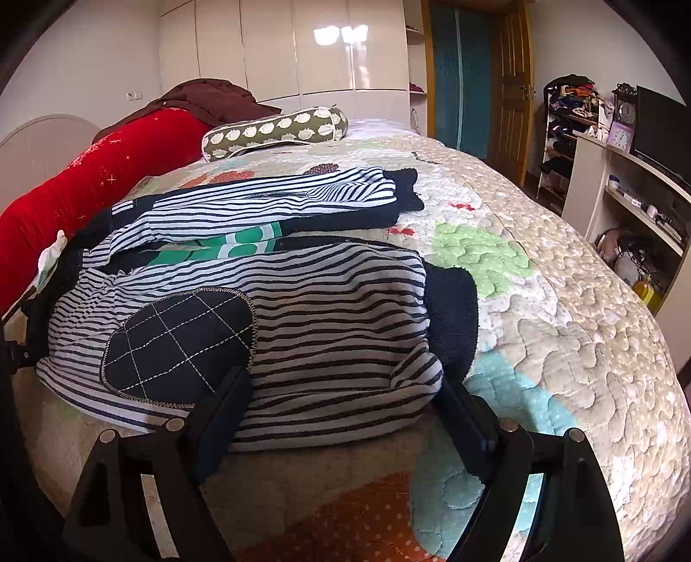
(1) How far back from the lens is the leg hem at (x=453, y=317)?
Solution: Close to 11.2 cm.
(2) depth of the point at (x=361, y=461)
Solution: About 8.3 cm.
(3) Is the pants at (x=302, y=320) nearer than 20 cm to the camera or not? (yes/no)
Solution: yes
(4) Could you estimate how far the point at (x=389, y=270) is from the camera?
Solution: 12.9 cm.
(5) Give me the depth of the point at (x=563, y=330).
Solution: Approximately 11.2 cm.
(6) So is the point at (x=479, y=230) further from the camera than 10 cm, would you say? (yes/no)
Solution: yes
